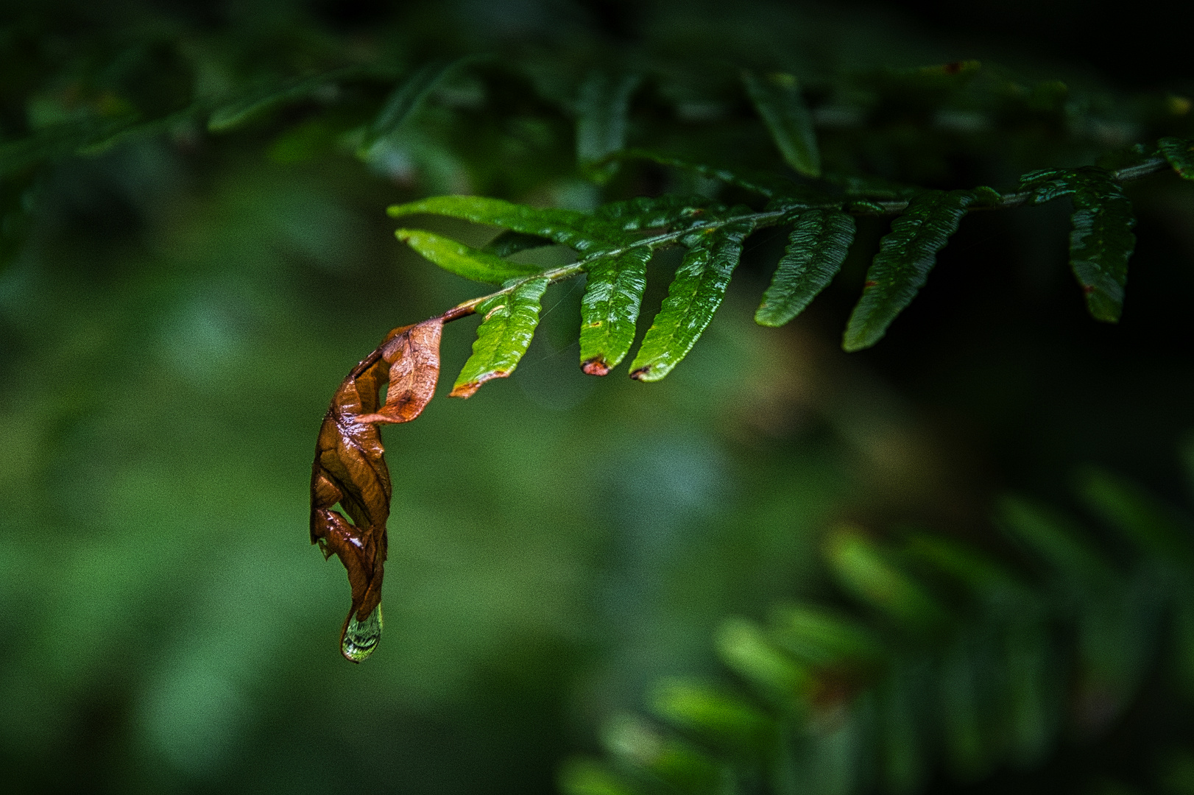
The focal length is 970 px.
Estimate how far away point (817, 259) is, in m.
0.090
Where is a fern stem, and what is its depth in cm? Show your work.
Pixel: (762, 222)
Edges: (439, 318), (1168, 163)
Size in pixels = sqrt((1168 - 439)**2 + (318 - 163)**2) = 745 px
Physical size ~ 7.2 cm
Depth = focal length * physical size / size in pixels = 970 * 7.2 / 745 = 9.4 cm
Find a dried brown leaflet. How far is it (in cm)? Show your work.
Pixel: (368, 468)
Edges: (341, 652), (394, 330)
Size in pixels = sqrt((394 - 341)**2 + (652 - 330)**2) = 326 px
Physical size ~ 2.9 cm
Depth = focal length * physical size / size in pixels = 970 * 2.9 / 326 = 8.6 cm
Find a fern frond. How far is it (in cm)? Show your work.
Pixel: (723, 245)
Edges: (400, 239), (1128, 227)
Size in pixels = sqrt((1128 - 400)**2 + (239 - 227)**2) = 728 px
Physical size ~ 6.9 cm
Depth = focal length * physical size / size in pixels = 970 * 6.9 / 728 = 9.2 cm
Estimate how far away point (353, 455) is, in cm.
8.4
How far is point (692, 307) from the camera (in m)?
0.090
